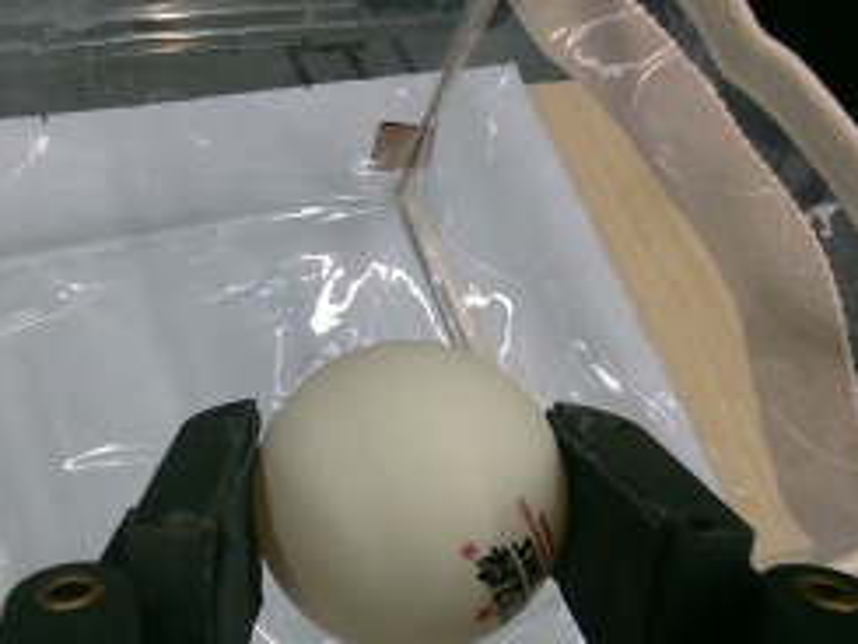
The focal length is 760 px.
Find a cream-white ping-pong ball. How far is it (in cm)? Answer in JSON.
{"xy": [411, 495], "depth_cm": 7.9}
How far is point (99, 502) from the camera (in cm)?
28.2
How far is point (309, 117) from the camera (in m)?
0.36
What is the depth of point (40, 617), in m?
0.07
